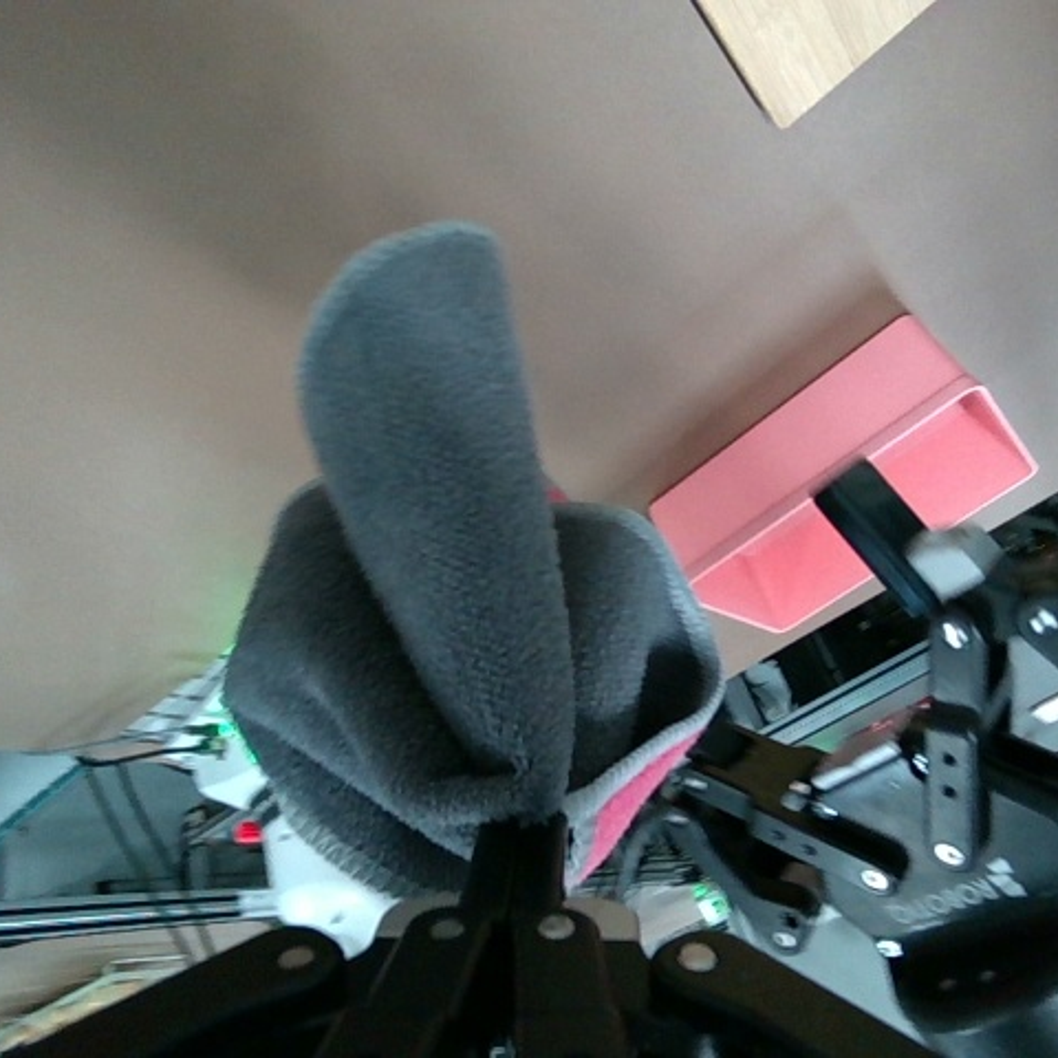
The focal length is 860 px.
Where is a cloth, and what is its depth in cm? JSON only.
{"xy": [468, 651], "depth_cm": 15.7}
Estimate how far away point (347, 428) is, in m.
0.157
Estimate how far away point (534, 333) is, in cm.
62.6
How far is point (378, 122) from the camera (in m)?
0.456
